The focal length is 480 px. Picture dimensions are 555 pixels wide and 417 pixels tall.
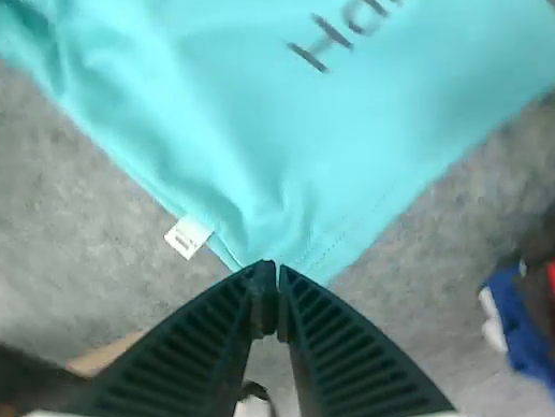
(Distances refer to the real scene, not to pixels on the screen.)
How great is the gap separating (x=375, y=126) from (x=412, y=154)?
0.068 ft

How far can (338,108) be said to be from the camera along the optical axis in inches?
7.65

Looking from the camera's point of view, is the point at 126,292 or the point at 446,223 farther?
the point at 126,292

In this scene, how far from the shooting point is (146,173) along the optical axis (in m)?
0.216

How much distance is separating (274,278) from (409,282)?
12.3 centimetres

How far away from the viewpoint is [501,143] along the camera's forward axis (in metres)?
0.195

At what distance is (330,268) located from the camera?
232 millimetres

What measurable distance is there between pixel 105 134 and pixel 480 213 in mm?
166

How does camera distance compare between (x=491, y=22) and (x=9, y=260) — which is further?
(x=9, y=260)

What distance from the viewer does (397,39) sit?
7.06 inches

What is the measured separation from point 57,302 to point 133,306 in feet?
0.128

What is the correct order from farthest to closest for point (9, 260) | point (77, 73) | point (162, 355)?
point (9, 260) → point (77, 73) → point (162, 355)

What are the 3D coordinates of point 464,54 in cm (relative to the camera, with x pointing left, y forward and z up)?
(-7.1, 18.0, 5.9)

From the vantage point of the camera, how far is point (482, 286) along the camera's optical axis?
0.231 metres

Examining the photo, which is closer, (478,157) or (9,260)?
(478,157)

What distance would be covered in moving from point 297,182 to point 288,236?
0.093 ft

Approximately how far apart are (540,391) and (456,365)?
0.052m

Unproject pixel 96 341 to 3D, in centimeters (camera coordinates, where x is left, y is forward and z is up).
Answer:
(9.7, 26.9, -7.1)

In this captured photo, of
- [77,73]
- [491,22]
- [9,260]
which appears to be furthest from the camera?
[9,260]

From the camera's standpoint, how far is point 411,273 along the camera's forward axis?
23.0 centimetres

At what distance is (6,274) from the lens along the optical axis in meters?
0.251

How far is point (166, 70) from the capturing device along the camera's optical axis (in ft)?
0.636

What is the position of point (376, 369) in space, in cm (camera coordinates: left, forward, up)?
(-1.9, 9.2, -3.1)
